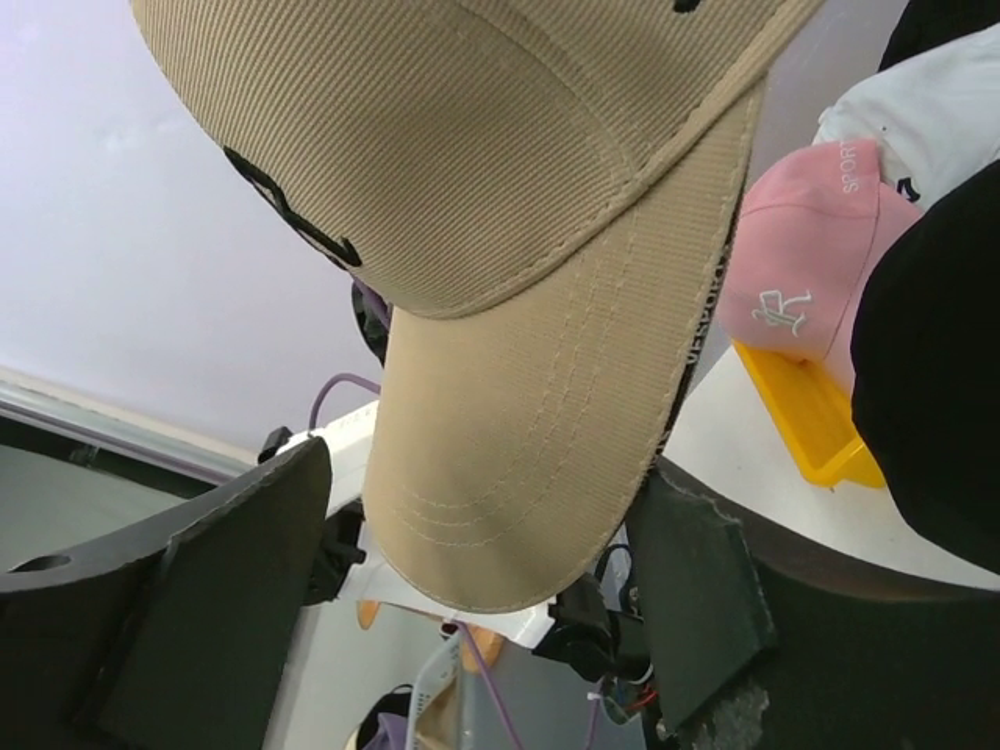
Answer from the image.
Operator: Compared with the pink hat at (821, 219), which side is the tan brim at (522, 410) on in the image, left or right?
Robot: Left
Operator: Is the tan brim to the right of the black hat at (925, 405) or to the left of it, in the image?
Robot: Left
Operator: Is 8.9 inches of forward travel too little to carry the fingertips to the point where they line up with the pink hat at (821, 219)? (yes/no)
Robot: Yes
